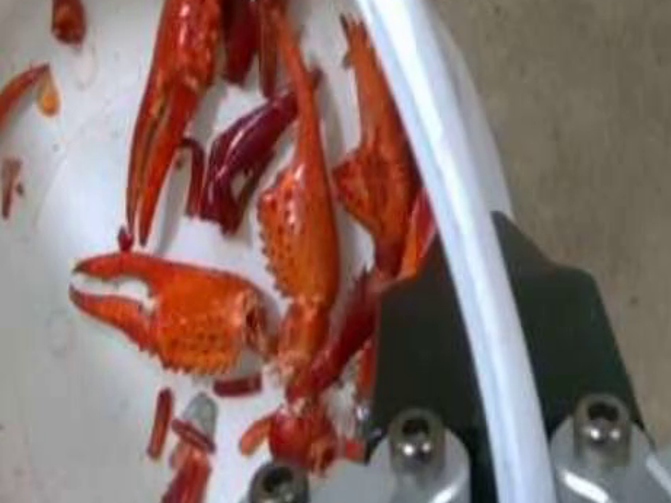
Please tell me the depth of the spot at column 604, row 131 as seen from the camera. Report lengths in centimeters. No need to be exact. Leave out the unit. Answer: 74
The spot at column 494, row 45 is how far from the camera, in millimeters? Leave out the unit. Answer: 799
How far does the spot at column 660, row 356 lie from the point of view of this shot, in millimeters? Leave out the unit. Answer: 709
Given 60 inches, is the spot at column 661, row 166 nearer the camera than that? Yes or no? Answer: Yes
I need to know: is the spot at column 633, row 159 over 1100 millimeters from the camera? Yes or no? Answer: No
